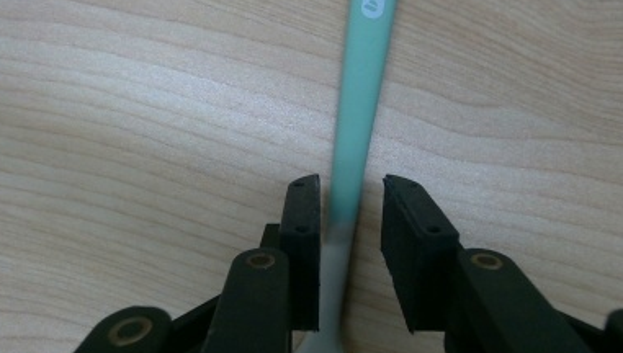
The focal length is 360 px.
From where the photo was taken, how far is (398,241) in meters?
0.083

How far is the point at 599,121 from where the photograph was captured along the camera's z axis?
0.115m

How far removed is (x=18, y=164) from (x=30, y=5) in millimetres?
54

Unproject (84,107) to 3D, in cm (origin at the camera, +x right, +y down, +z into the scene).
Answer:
(-7.6, -2.3, 12.1)

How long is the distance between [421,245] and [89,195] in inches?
4.25

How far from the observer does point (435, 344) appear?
11.6cm

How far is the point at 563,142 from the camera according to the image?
0.378 feet

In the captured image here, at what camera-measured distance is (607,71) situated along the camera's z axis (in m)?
0.115

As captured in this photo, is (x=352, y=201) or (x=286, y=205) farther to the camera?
(x=352, y=201)

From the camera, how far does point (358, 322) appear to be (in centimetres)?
11.5

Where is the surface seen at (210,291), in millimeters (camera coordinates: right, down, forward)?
(-34, 38, 118)

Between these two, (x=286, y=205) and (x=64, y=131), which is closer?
(x=286, y=205)

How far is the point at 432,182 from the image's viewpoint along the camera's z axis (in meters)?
0.117

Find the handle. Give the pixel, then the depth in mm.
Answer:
(360, 108), 112 mm

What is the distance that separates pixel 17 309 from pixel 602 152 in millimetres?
201

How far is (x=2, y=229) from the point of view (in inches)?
4.74

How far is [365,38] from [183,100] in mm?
62
